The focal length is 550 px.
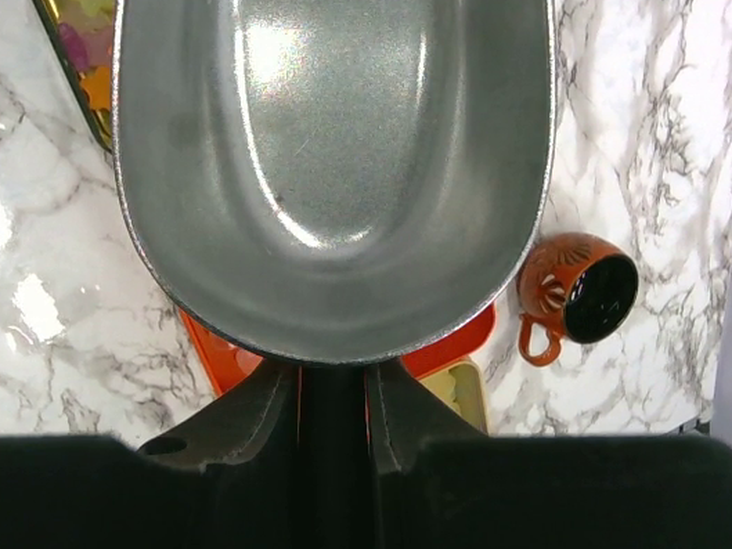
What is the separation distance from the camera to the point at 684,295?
21.26 inches

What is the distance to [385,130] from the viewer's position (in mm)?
115

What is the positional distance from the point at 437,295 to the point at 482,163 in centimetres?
2.9

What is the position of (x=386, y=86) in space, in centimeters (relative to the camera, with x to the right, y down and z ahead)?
(0.4, -4.0, 11.4)

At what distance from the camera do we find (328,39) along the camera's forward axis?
0.11 meters

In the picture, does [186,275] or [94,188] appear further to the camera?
[94,188]

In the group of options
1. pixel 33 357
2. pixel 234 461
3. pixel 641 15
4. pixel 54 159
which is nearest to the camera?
pixel 234 461

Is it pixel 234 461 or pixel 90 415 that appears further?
pixel 90 415

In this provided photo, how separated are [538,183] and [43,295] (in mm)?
292

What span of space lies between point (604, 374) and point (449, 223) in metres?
0.48

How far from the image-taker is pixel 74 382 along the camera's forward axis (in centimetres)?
32.5

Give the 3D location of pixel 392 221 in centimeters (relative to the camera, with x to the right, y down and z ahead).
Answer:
(0.6, -1.1, 11.8)

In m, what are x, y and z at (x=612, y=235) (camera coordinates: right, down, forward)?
(0.211, -0.033, 0.466)

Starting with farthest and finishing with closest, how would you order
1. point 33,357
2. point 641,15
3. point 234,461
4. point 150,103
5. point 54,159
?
point 641,15 → point 33,357 → point 54,159 → point 150,103 → point 234,461

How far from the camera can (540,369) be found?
49.3 cm

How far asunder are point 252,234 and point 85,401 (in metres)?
0.28

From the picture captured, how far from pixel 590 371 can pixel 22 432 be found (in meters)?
0.47

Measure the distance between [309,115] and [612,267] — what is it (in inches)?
14.00

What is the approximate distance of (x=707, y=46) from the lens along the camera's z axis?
43.2 cm

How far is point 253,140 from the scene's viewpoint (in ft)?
0.36

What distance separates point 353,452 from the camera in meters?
0.10

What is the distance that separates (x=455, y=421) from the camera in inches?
3.38

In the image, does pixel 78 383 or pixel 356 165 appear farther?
pixel 78 383
